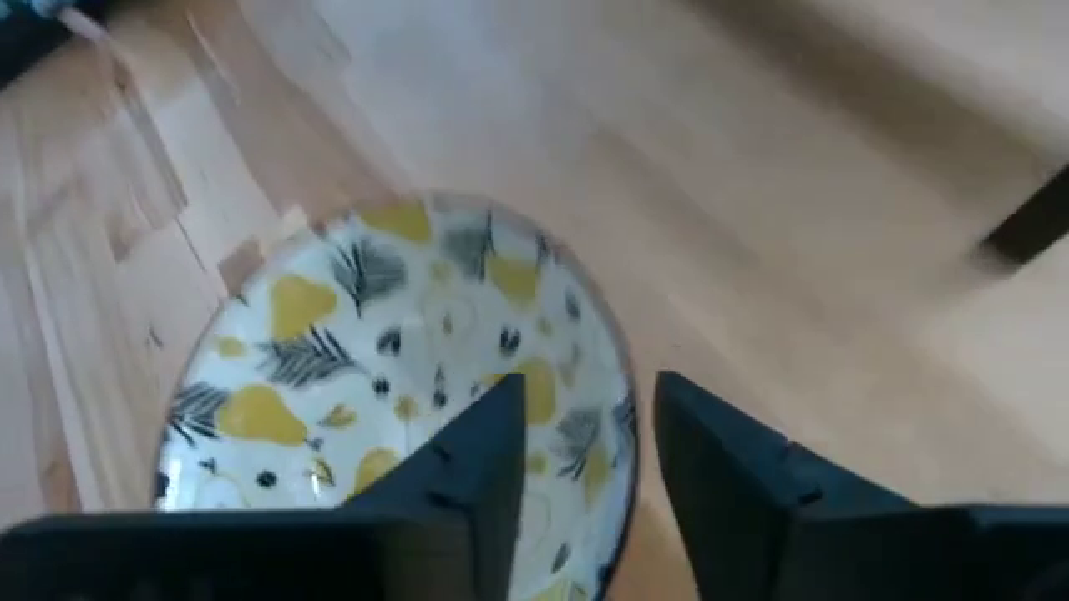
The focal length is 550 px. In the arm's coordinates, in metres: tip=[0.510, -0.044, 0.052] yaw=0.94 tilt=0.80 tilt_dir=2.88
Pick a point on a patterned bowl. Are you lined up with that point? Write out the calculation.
Patterned bowl: pixel (331, 306)
Spot straight below the gripper: (651, 434)
Error right in the image ≈ -0.081 m
Error up in the image ≈ 0.034 m
Image right, in the arm's axes = (cos(yaw), sin(yaw)) = (cos(0.94), sin(0.94)) = (0.590, 0.808)
Image up, in the arm's axes = (-sin(yaw), cos(yaw)) = (-0.808, 0.590)
Move = error right · image right + error up · image up = -0.081 · (0.590, 0.808) + 0.034 · (-0.808, 0.590) = (-0.075, -0.045) m
Target = tip + move = (0.510, -0.044) + (-0.075, -0.045) = (0.435, -0.089) m
Length of the move = √((-0.075)² + (-0.045)²) = 0.087 m
Lined up (within 0.02 m)? 0.087 ≥ 0.02, so no
